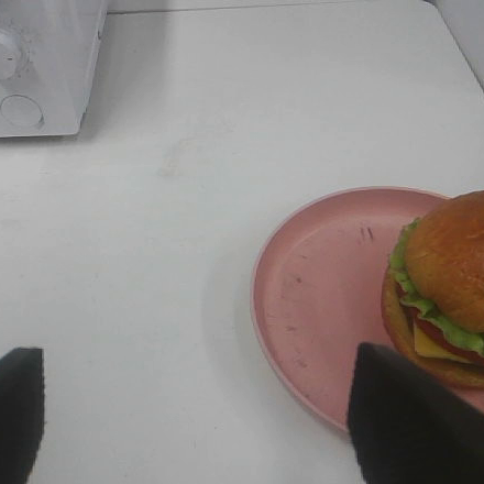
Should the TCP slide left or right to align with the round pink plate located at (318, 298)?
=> right
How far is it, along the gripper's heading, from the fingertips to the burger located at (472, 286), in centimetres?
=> 16.5 centimetres
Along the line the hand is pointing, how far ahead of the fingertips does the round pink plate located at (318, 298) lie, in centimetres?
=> 25.7 centimetres
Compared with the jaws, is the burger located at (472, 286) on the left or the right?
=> right
